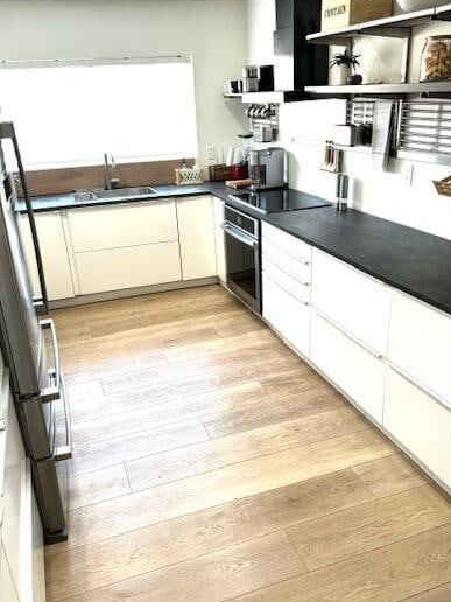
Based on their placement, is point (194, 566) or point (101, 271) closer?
point (194, 566)

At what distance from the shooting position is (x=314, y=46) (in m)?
3.52

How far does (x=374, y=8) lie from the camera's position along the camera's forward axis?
2.84 m

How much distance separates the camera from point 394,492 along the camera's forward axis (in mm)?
2269

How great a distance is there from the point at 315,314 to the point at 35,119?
3.02m

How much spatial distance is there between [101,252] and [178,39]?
200cm

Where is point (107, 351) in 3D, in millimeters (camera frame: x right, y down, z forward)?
(-845, 364, 3694)

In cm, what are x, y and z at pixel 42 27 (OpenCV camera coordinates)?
(-148, -220, 420)

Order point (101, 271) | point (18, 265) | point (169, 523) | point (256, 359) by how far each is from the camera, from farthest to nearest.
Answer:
1. point (101, 271)
2. point (256, 359)
3. point (169, 523)
4. point (18, 265)

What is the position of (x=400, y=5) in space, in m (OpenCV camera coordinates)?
(0.83, -1.41, 2.49)

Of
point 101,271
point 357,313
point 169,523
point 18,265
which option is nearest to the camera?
point 18,265

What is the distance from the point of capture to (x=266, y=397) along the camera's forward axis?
3036 millimetres

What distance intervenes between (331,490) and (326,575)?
46 cm

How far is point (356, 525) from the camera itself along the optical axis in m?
2.11

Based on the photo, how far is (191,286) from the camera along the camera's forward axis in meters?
4.80

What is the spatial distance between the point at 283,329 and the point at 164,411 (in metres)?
1.03

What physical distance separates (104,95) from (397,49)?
2.61 metres

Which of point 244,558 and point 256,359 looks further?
point 256,359

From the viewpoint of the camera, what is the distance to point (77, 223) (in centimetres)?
420

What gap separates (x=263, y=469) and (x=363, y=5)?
2.48 m

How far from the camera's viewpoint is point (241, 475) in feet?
7.94

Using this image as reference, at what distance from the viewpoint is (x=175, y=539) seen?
2080mm

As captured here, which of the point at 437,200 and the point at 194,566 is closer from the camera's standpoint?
the point at 194,566
